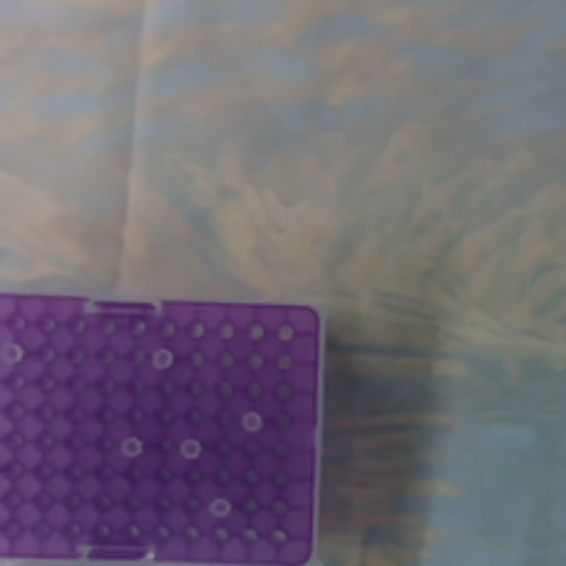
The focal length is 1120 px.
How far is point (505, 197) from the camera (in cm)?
38.3
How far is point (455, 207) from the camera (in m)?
0.38
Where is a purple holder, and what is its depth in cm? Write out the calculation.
Position in the image: (117, 430)
Edges: (115, 557), (123, 304)
Span in the image = √((123 - 115)² + (557 - 304)²) = 253 px
Actual span ≈ 7.7 cm
Depth = focal length · actual span / span in the image = 1120 · 7.7 / 253 = 34.1 cm
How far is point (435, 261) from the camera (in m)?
0.38
